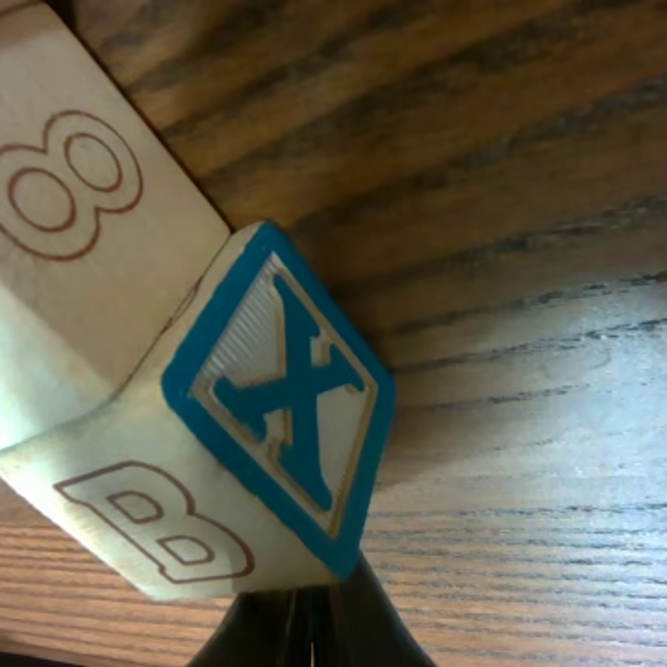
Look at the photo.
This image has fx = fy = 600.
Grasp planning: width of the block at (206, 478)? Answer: 1.6in
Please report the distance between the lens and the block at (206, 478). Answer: 2.2in
